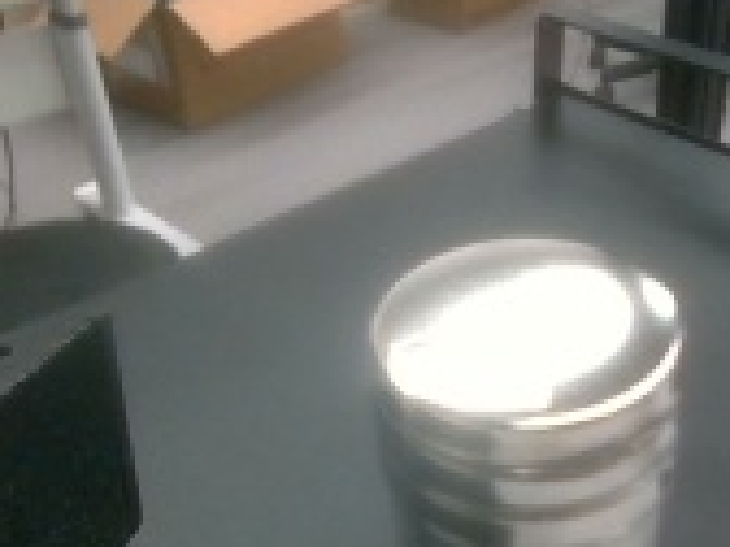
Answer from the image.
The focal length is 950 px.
Along the viewing direction, how far away is the spot at column 236, row 141?
[A] 219.0 centimeters
[B] 426.6 centimeters
Answer:
A
Along the viewing direction, how far away is the spot at column 723, row 336?
[A] 23.4 centimeters
[B] 11.8 centimeters
[C] 5.9 centimeters
Answer:
A
Along the viewing direction, how far away is the spot at column 658, row 505?
[A] 51.0 centimeters
[B] 104.2 centimeters
[C] 12.2 centimeters
[D] 24.9 centimeters
Answer:
C
Along the viewing direction, how far away is the spot at column 693, row 145?
[A] 32.3 centimeters
[B] 7.5 centimeters
[C] 15.6 centimeters
Answer:
A
Along the viewing direction, how far away is the spot at column 2, row 188?
[A] 107.8 centimeters
[B] 216.9 centimeters
Answer:
B
Along the viewing direction, how far away is the spot at column 358, row 93?
[A] 360.3 centimeters
[B] 235.9 centimeters
Answer:
B
What's the camera depth reading for the spot at column 241, row 266?
[A] 61.3 centimeters
[B] 133.2 centimeters
[C] 28.2 centimeters
Answer:
C
Could you tell me how far apart the spot at column 723, row 336 and the spot at column 693, row 145 really are?
[A] 18.8 centimeters
[B] 11.1 centimeters
[C] 6.6 centimeters
Answer:
B
